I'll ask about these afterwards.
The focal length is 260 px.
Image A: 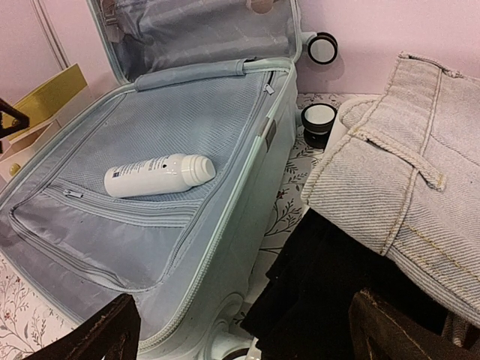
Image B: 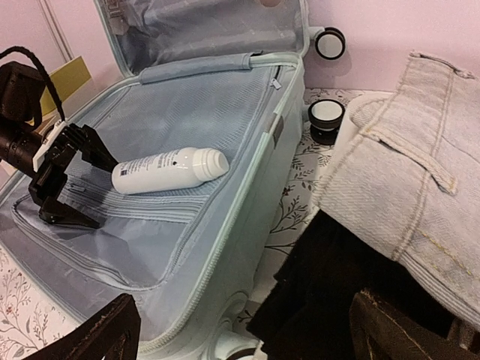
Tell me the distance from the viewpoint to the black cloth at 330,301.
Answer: 9 centimeters
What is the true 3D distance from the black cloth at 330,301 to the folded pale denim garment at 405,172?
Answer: 6 centimeters
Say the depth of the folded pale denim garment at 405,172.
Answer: 9 centimeters
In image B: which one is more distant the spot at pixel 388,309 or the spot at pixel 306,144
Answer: the spot at pixel 306,144
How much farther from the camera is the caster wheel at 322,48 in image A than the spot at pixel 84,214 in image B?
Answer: 11 centimeters
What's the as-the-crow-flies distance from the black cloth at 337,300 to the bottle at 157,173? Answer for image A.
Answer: 23 centimeters
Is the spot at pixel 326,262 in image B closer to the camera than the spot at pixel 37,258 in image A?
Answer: yes
